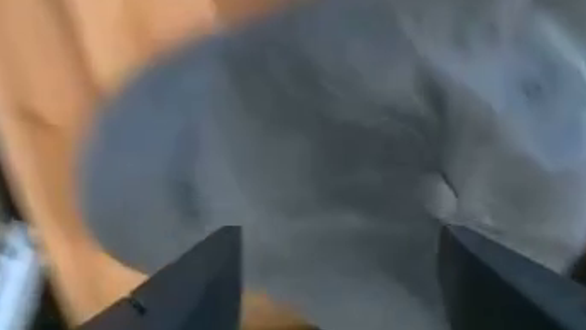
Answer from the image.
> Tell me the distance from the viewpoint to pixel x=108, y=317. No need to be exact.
68 mm
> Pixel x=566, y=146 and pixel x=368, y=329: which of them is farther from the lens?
pixel x=368, y=329
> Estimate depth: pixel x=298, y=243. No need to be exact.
249 mm
